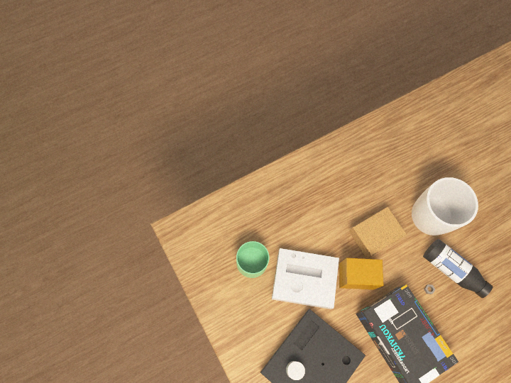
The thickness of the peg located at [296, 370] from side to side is 1.1 inches.
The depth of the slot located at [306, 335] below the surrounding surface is 0.2 inches.
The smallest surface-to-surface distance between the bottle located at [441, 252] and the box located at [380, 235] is 2.0 inches.
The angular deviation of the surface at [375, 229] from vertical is 90 deg.
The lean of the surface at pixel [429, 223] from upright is 2 deg.
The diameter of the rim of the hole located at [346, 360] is 0.6 inches.
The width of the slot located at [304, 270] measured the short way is 0.6 inches.
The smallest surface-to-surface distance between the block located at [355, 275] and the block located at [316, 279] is 0.2 inches.
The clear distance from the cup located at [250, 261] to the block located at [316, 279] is 0.7 inches.
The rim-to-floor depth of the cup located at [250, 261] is 1.9 inches.
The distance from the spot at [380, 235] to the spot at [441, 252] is 4.4 inches.
